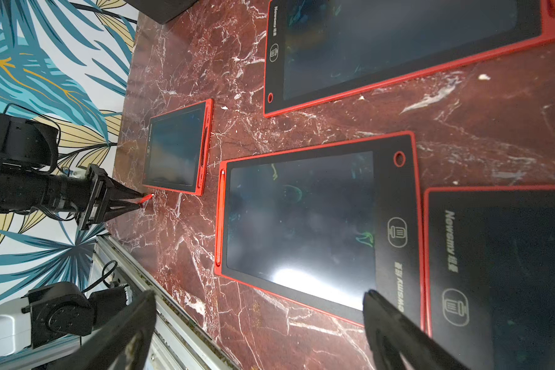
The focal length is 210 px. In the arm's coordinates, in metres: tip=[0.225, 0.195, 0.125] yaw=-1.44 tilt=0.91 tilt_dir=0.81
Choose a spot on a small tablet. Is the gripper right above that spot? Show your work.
Small tablet: pixel (177, 149)
Going straight down, the gripper lands at: (339, 266)
Offset right in the image ≈ -0.276 m
Offset up in the image ≈ 0.158 m
Image right, in the arm's axes = (cos(yaw), sin(yaw)) = (cos(-1.44), sin(-1.44)) = (0.130, -0.991)
Image up, in the arm's axes = (-sin(yaw), cos(yaw)) = (0.991, 0.130)
Move = offset right * image right + offset up * image up = -0.276 * (0.130, -0.991) + 0.158 * (0.991, 0.130) = (0.121, 0.294) m
Goal = tip + move = (0.225, 0.195) + (0.121, 0.294) = (0.346, 0.489) m
Distance to move = sqrt(0.121^2 + 0.294^2) = 0.318 m
Lined up (within 0.02 m)? 0.318 >= 0.02, so no
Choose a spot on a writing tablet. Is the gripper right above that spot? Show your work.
Writing tablet: pixel (343, 48)
Going straight down, the gripper lands at: (339, 266)
Offset right in the image ≈ 0.020 m
Offset up in the image ≈ 0.188 m
Image right, in the arm's axes = (cos(yaw), sin(yaw)) = (cos(-1.44), sin(-1.44)) = (0.130, -0.991)
Image up, in the arm's axes = (-sin(yaw), cos(yaw)) = (0.991, 0.130)
Move = offset right * image right + offset up * image up = 0.020 * (0.130, -0.991) + 0.188 * (0.991, 0.130) = (0.189, 0.005) m
Goal = tip + move = (0.225, 0.195) + (0.189, 0.005) = (0.414, 0.200) m
Distance to move = sqrt(0.189^2 + 0.005^2) = 0.189 m
Lined up (within 0.02 m)? 0.189 >= 0.02, so no
